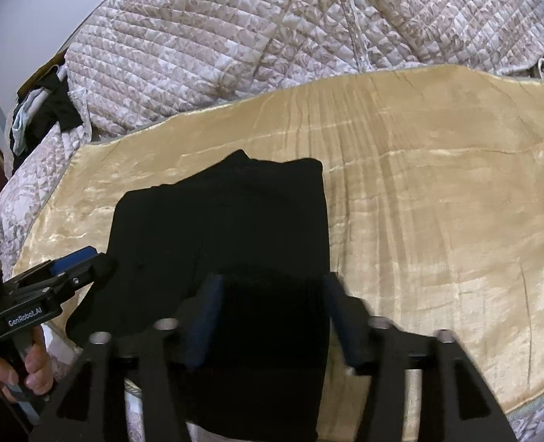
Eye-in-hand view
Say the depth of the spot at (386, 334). 0.068 m
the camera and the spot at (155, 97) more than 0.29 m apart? yes
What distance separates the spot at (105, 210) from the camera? 0.303 m
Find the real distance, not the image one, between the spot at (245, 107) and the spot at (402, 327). 0.390 m
